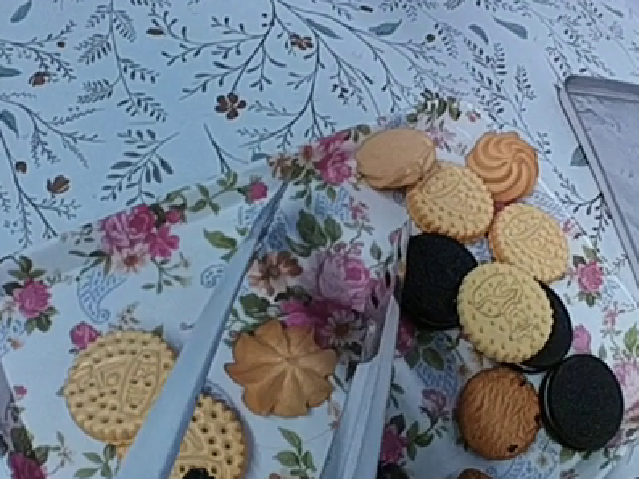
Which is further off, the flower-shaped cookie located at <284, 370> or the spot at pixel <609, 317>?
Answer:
That's the spot at pixel <609, 317>.
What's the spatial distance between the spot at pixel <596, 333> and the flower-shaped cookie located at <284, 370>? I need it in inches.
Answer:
It's about 6.7 inches.
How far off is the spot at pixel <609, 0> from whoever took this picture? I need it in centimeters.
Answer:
That's 47.6 centimeters.
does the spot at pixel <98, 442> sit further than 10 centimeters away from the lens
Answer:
Yep
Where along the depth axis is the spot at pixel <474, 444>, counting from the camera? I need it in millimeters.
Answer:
Looks like 217 millimeters.
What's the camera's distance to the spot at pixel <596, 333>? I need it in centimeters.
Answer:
26.4 centimeters from the camera.
